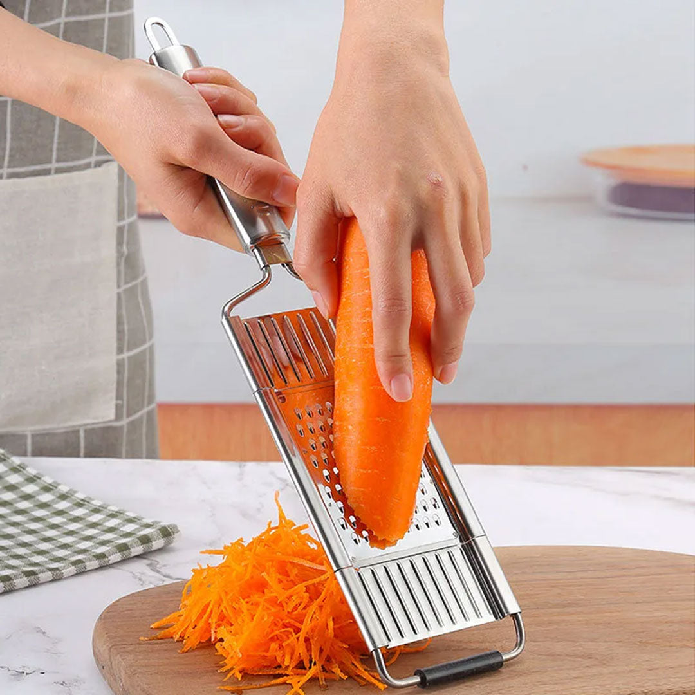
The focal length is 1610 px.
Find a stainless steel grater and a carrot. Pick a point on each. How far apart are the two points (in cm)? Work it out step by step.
Stainless steel grater: pixel (301, 435), depth ≈ 74.9 cm
Carrot: pixel (367, 402), depth ≈ 73.1 cm
Difference across the image ≈ 3.4 cm
Depth difference = 74.9 − 73.1 = 1.8 cm
Total distance = √(difference across the image² + depth difference²) = √(3.4² + 1.8²) = 3.8 cm
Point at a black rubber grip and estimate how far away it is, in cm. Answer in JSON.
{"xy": [459, 668], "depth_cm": 71.5}
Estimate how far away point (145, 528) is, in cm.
89.9
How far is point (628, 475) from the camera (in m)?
0.997
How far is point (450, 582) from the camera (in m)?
0.747
